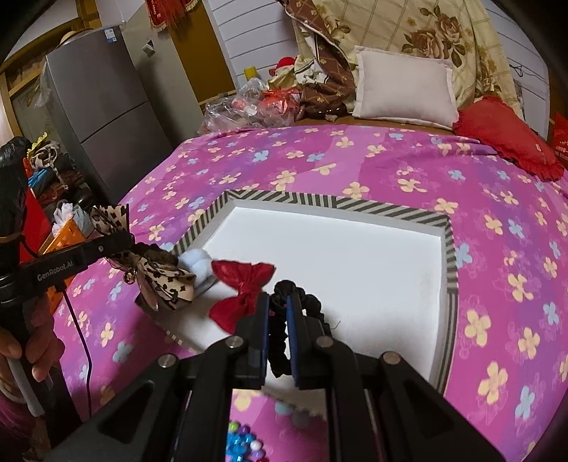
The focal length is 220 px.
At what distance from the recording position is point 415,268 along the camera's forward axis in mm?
198

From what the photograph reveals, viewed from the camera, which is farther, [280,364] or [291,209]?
[291,209]

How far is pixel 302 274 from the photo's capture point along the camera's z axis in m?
0.237

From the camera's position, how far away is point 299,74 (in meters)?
0.702

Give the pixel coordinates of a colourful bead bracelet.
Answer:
(245, 442)

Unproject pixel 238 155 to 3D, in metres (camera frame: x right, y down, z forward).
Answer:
(-0.094, -0.234, 0.544)

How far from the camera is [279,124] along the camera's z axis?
0.693 metres

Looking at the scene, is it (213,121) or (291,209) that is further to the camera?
(213,121)

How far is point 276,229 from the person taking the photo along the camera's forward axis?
0.977 ft

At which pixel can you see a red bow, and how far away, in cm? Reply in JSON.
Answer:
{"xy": [245, 288], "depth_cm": 22.0}

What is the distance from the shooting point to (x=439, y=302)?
163 mm

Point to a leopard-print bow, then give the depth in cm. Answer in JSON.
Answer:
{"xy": [165, 283], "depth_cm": 17.2}

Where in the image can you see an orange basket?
[66,233]

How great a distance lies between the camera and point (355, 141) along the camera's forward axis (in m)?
0.428

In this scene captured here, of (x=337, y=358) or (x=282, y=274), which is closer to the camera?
(x=337, y=358)

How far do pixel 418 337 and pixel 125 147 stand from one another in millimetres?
1477

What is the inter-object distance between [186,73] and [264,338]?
1.575 meters

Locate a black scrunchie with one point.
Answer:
[304, 297]

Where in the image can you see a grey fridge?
[99,107]

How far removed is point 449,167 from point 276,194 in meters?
0.341

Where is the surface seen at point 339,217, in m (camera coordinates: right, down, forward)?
(0.086, -0.034, 0.276)

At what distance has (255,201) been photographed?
330 mm

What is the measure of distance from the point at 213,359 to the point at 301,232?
0.756ft
